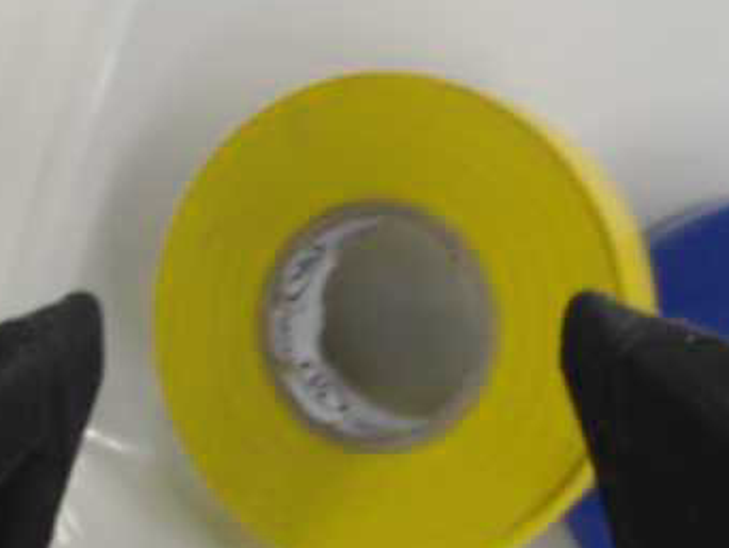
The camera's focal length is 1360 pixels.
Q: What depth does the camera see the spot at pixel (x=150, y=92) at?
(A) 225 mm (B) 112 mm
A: (A)
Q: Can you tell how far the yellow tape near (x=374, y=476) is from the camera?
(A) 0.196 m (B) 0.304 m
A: (A)
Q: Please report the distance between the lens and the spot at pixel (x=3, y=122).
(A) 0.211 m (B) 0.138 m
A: (A)
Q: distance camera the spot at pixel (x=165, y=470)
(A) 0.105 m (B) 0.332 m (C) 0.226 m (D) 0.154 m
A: (C)
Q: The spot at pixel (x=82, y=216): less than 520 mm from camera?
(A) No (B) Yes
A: (B)
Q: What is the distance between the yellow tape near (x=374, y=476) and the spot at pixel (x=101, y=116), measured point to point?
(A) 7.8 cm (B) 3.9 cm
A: (A)
